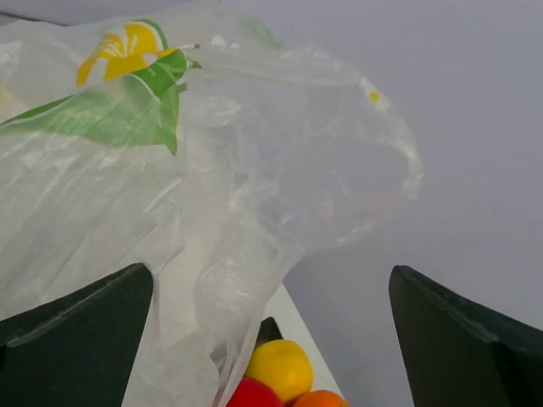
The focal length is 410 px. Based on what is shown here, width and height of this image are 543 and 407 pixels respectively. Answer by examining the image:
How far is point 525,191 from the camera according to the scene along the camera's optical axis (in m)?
0.515

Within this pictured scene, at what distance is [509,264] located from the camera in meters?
0.544

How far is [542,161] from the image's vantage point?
1.641ft

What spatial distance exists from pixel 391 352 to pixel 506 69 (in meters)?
0.439

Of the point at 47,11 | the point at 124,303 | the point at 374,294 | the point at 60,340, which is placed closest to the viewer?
the point at 60,340

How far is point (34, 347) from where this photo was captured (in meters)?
0.081

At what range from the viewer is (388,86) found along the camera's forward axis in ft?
1.767

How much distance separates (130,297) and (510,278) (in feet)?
1.855

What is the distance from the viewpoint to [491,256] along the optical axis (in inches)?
21.67

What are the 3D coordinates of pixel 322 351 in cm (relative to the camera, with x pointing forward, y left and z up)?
(68.0, -8.7, -25.2)

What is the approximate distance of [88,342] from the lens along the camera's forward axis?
4.08 inches

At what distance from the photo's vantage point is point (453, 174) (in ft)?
1.772

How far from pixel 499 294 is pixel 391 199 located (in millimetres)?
205

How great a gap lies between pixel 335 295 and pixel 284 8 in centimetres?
42.4

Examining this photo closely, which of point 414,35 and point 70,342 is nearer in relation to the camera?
point 70,342

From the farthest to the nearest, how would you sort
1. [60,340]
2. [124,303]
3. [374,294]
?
[374,294] → [124,303] → [60,340]

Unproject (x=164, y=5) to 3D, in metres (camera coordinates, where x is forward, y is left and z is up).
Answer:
(0.524, 0.133, 0.245)

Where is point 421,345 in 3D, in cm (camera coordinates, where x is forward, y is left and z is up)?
(11.3, -4.3, -4.1)

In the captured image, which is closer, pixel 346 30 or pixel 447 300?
pixel 447 300

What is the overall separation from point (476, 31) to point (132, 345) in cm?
52.4

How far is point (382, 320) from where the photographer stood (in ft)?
2.070

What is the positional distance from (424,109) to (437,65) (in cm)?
5.5

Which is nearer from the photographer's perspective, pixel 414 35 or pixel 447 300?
pixel 447 300
